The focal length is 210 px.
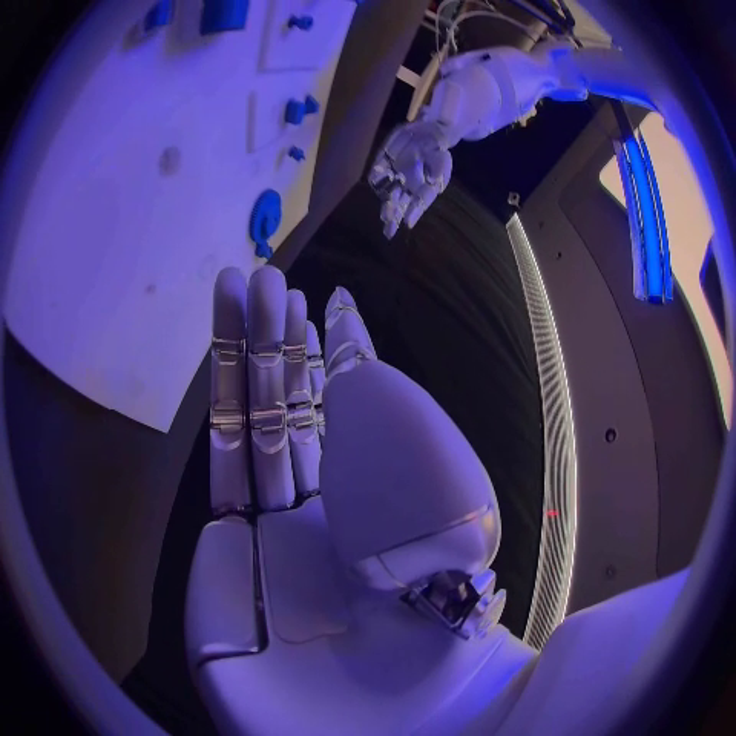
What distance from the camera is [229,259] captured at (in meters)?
0.20

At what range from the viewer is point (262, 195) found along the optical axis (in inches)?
7.78

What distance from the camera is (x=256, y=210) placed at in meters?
0.20
